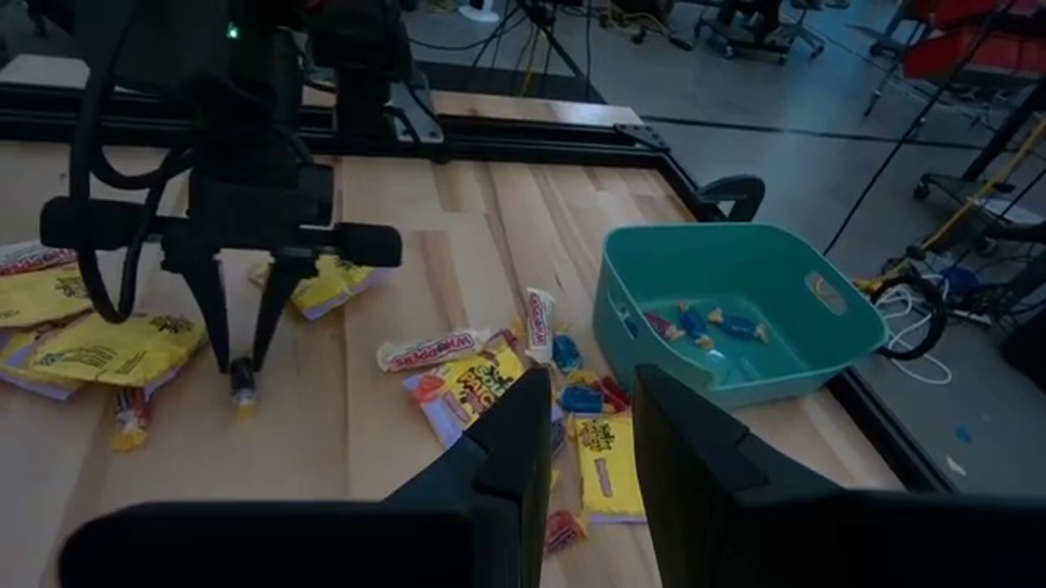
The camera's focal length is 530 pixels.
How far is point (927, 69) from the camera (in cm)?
339.9
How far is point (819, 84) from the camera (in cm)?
416.9
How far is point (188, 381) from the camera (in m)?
0.335
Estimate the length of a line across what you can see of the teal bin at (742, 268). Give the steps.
Physical size ≈ 21.9 cm
Edge pixels: (594, 316), (880, 316)
Apparent size = 880 - 594 = 286 px
